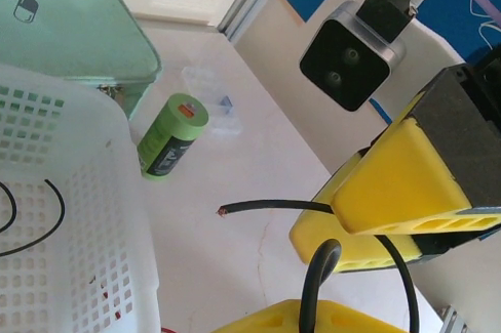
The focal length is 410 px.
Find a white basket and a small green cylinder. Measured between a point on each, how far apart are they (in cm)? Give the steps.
White basket: pixel (67, 316), depth ≈ 33.4 cm
Small green cylinder: pixel (183, 117), depth ≈ 43.4 cm
Gap across the image ≈ 19.2 cm
Depth gap = 43.4 - 33.4 = 10.0 cm
Total distance = sqrt(gap across the image^2 + depth gap^2) = sqrt(19.2^2 + 10.0^2) = 21.6 cm
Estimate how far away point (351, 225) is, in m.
0.128
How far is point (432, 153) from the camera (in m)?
0.124
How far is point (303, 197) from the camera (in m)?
0.669
